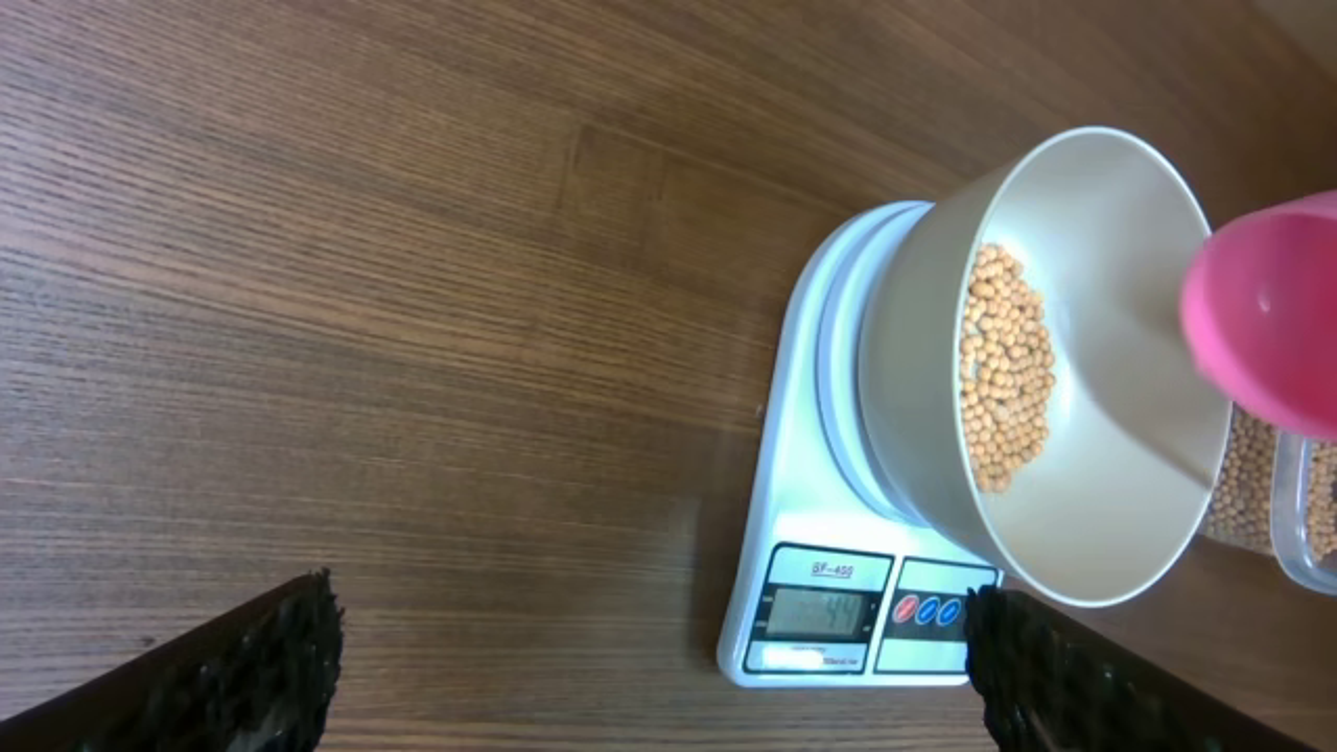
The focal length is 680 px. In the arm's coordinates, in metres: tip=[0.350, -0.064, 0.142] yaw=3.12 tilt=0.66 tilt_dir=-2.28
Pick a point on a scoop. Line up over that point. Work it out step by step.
Scoop: at (1260, 283)
Spot straight below the gripper: (465, 487)
Gap right in the image ≈ 0.222 m
Gap up in the image ≈ 0.071 m
Image right, in the arm's axes = (cos(yaw), sin(yaw)) = (cos(3.12), sin(3.12)) = (-1.000, 0.022)
Image up, in the arm's axes = (-sin(yaw), cos(yaw)) = (-0.022, -1.000)
Move = gap right × image right + gap up × image up = 0.222 × (-1.000, 0.022) + 0.071 × (-0.022, -1.000) = (-0.224, -0.066) m
Goal = tip + move = (0.350, -0.064) + (-0.224, -0.066) = (0.126, -0.130) m
Distance to move = √((-0.224)² + (-0.066)²) = 0.234 m
Lined up to begin with (within 0.02 m)? 0.234 ≥ 0.02, so no
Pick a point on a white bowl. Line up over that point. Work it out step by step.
White bowl: at (1089, 207)
Spot straight below the gripper: (465, 487)
Gap right in the image ≈ 0.229 m
Gap up in the image ≈ 0.111 m
Image right, in the arm's axes = (cos(yaw), sin(yaw)) = (cos(3.12), sin(3.12)) = (-1.000, 0.022)
Image up, in the arm's axes = (-sin(yaw), cos(yaw)) = (-0.022, -1.000)
Move = gap right × image right + gap up × image up = 0.229 × (-1.000, 0.022) + 0.111 × (-0.022, -1.000) = (-0.231, -0.106) m
Goal = tip + move = (0.350, -0.064) + (-0.231, -0.106) = (0.119, -0.170) m
Distance to move = √((-0.231)² + (-0.106)²) = 0.254 m
Lined up to begin with (within 0.02 m)? 0.254 ≥ 0.02, so no
